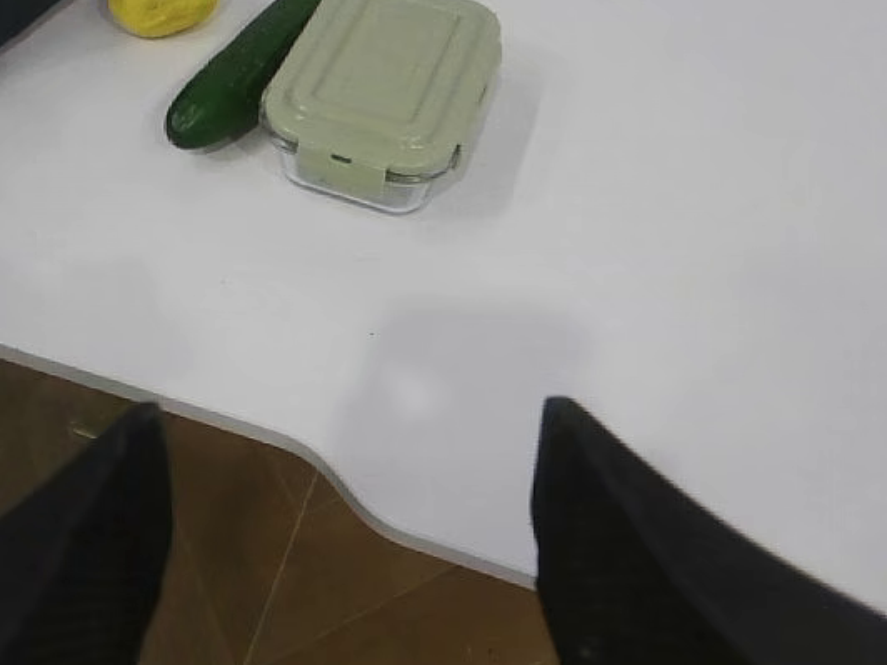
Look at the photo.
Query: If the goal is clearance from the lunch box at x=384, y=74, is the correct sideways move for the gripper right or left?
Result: left
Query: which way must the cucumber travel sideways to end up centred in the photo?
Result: right
